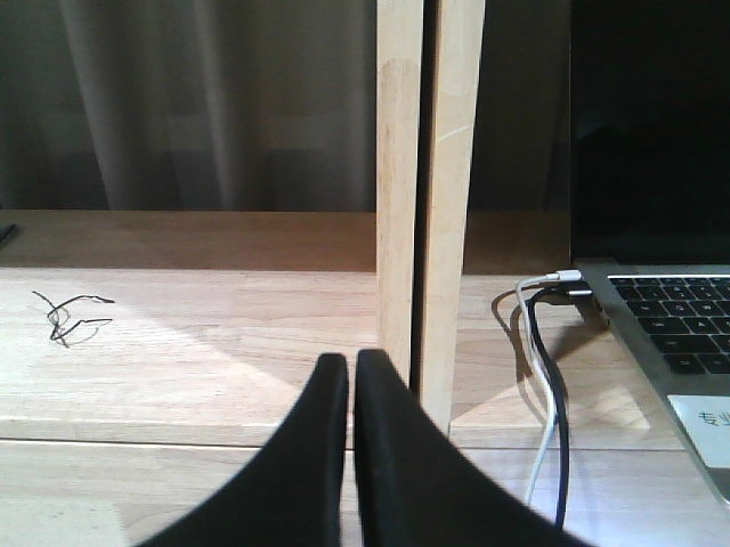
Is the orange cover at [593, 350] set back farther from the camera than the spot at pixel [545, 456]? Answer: I don't see the orange cover anywhere in the frame.
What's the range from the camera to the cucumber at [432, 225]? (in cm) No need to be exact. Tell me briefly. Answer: I can't tell, because I don't see any cucumber.
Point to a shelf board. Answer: [205, 329]
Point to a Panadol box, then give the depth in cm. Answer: This photo doesn't show any Panadol box.
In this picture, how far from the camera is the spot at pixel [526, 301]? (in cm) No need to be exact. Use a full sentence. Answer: Measured from the camera, the spot at pixel [526, 301] is 42 centimetres away.
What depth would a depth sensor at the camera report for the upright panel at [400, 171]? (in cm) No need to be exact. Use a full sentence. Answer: The distance from the camera to the upright panel at [400, 171] is 25 centimetres.
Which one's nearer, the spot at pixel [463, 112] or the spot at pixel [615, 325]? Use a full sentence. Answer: The nearer to the camera, of the spot at pixel [463, 112] and the spot at pixel [615, 325], is the spot at pixel [463, 112].
